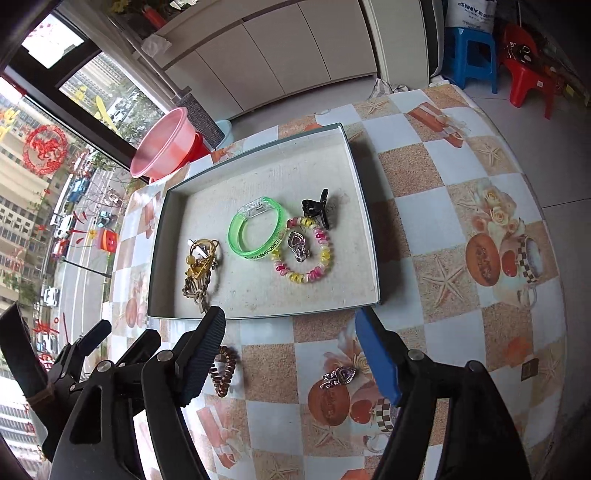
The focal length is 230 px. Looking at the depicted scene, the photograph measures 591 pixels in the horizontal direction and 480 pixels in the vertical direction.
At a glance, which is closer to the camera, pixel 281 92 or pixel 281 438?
pixel 281 438

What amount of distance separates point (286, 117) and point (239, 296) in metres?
1.24

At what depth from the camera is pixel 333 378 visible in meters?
0.18

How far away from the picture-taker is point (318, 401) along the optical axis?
0.19 meters

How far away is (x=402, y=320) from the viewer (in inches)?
7.22

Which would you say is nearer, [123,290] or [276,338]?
[276,338]

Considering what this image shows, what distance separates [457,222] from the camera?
0.18 meters

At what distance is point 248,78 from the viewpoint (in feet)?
3.30

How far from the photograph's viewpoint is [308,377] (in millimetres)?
199

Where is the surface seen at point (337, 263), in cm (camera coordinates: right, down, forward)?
(4.7, 1.1, 22.2)

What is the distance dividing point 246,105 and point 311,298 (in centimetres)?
140.8

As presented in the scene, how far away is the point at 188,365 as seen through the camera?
0.07 meters

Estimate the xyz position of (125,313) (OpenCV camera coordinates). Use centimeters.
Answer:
(-30.4, 11.3, 32.9)

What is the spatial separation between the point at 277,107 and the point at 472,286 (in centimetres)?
144.9

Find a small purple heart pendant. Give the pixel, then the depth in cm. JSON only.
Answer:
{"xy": [339, 377], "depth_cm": 18.3}

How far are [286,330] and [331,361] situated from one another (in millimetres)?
57

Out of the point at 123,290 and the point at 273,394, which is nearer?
the point at 273,394

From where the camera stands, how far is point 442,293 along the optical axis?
0.17 meters
